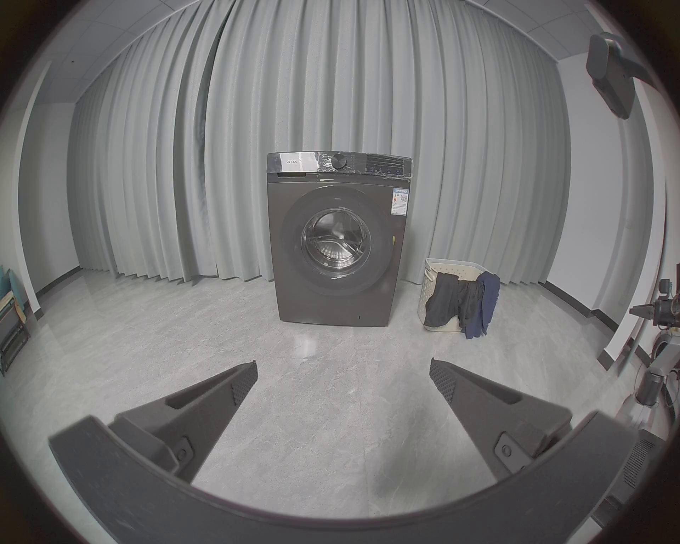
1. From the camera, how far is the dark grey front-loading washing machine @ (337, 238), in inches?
30.5 in.
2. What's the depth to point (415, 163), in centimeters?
That's 110.3 cm.
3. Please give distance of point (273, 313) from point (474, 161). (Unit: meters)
Around 1.781 m.
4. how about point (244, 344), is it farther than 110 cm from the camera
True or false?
false
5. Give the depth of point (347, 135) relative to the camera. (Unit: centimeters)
I'd say 101.0 cm.
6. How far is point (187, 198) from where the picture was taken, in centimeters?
Around 109.1 cm.
